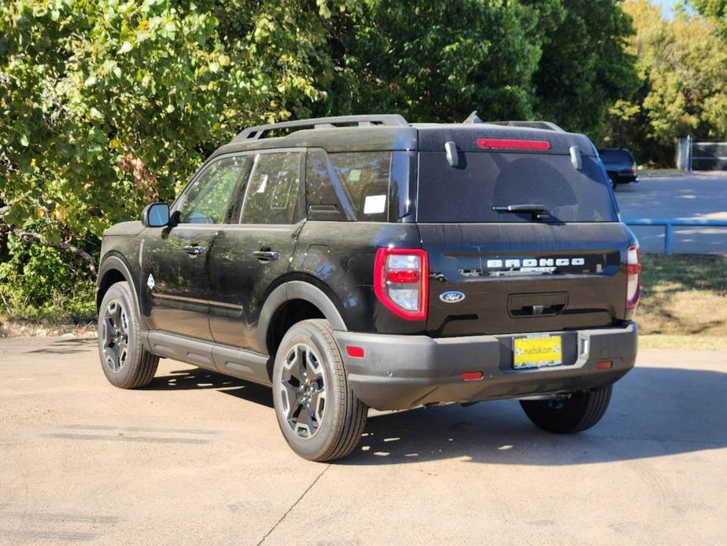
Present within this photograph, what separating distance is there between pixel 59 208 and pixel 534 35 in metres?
16.6

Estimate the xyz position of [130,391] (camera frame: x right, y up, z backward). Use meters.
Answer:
(-1.84, -0.93, -8.06)

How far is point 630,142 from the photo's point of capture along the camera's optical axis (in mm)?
60969

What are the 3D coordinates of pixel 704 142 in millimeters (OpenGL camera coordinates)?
(18726, 7149, -56219)

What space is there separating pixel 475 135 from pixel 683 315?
10.1 m

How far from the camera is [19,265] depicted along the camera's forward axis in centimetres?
1493

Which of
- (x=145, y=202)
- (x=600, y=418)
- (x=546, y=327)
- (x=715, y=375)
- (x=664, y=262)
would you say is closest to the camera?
(x=546, y=327)

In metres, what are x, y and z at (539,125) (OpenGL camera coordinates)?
(1.13, 0.95, -6.60)

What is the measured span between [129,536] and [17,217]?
7.42 metres

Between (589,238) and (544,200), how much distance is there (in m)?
0.34

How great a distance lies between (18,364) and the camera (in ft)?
30.7

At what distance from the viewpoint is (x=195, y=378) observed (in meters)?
8.70

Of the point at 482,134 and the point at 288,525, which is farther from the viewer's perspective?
the point at 482,134

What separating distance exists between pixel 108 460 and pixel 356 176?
2.18 metres

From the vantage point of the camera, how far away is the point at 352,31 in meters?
18.0

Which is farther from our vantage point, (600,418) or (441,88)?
(441,88)

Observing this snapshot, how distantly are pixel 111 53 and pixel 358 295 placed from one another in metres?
5.41

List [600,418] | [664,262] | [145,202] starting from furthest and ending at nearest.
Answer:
[664,262], [145,202], [600,418]

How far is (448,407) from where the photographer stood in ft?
24.9

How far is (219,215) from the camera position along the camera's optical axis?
7016 millimetres

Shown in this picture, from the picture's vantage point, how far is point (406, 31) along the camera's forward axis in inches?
715

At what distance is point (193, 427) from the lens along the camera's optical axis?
6.82 metres

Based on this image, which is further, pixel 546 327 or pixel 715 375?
pixel 715 375
